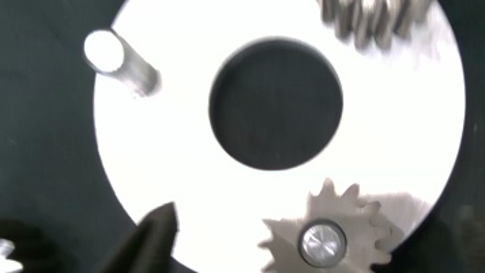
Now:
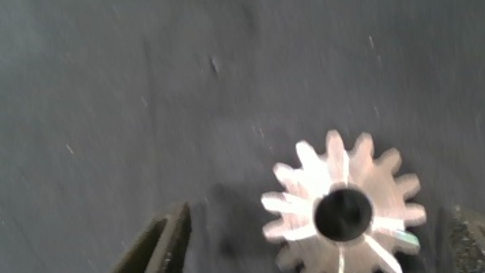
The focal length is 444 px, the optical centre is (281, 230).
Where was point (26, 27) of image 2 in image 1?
out of view
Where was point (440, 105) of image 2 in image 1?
[67, 176]
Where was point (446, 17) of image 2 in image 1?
[58, 112]
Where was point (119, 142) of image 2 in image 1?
out of view
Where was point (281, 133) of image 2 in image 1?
out of view
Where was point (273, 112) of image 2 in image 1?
out of view
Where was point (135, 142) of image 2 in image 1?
out of view
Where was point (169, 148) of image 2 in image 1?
out of view
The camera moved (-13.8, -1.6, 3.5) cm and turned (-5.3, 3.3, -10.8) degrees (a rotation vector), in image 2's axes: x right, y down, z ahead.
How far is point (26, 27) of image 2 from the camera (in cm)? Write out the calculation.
In image 1: out of view, so can't triangulate
Estimated depth ~ 13.6 cm
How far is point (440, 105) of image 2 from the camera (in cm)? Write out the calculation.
In image 1: (67, 176)
Lens distortion: small
With the camera's turn undone = (67, 176) rotated by (5.3, -3.3, 10.8) degrees = (49, 88)
Shift in x = 49 - 440 = -391 px
Pixels from centre = 49 - 281 = -232 px
Depth = (focal length * move right - pixels from centre * move ahead) / shift = (444 * (-13.8) - (-232) * 3.5) / (-391) = (-6127.2 - (-812)) / (-391) = -5315.2 / (-391) = 13.6 cm
